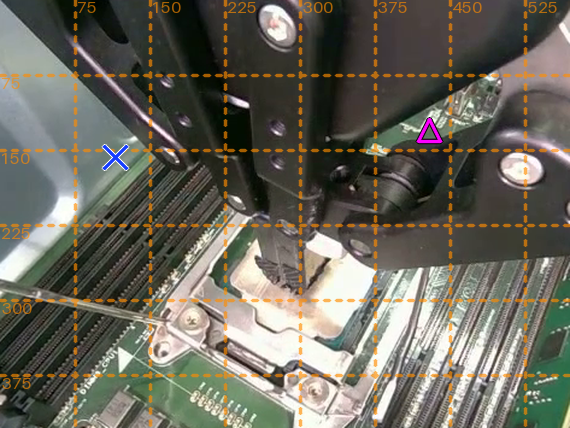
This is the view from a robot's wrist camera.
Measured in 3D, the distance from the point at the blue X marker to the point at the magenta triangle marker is 13.1 centimeters.
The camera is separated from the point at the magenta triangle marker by 20.5 centimeters.
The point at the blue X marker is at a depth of 19.9 centimeters.
